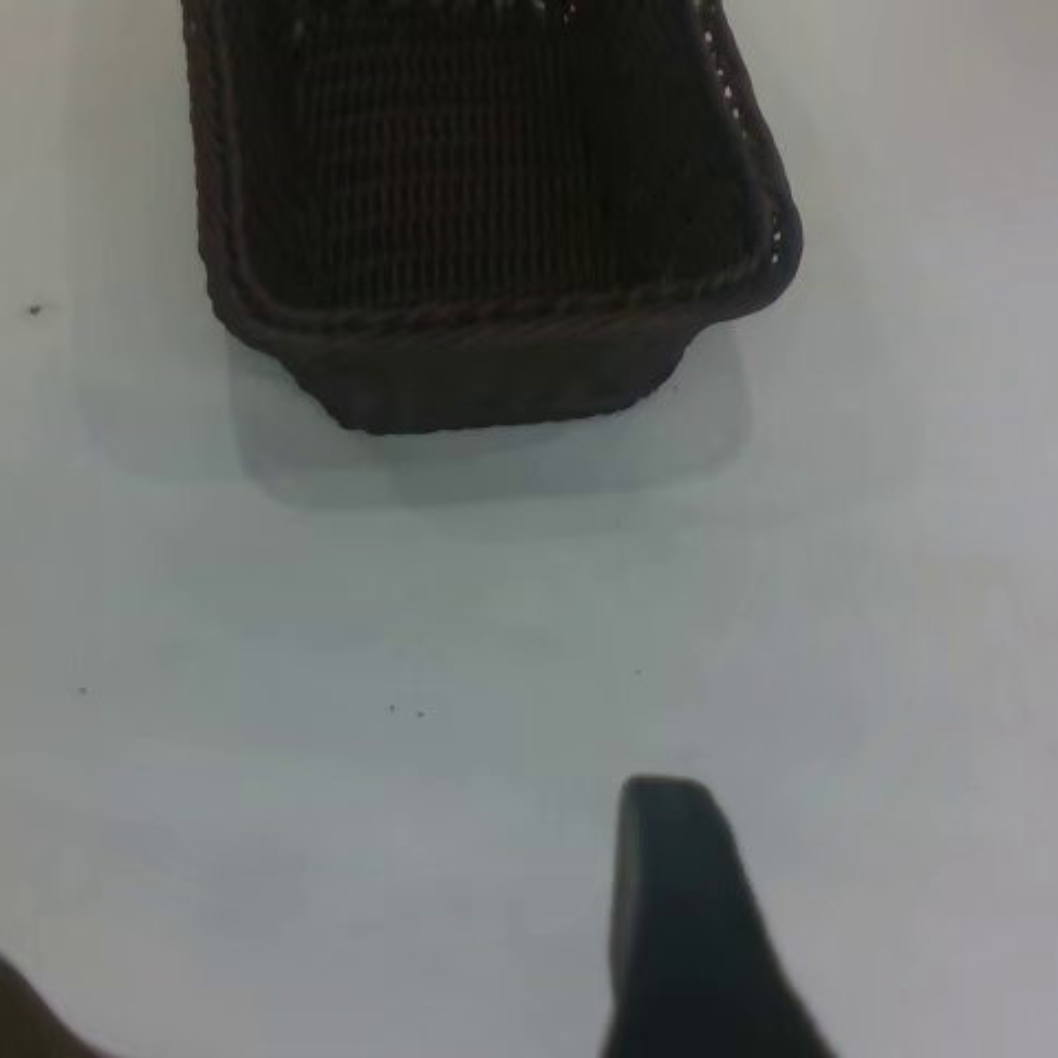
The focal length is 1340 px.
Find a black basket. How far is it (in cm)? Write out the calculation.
Pixel: (494, 364)
Endpoints: (197, 217), (799, 217)
Apparent span = 799 - 197 = 602 px
Real span ≈ 19.6 cm
Depth = focal length * real span / apparent span = 1340 * 19.6 / 602 = 43.6 cm
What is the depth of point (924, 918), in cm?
43.4
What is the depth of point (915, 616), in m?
0.49
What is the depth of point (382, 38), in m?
0.62
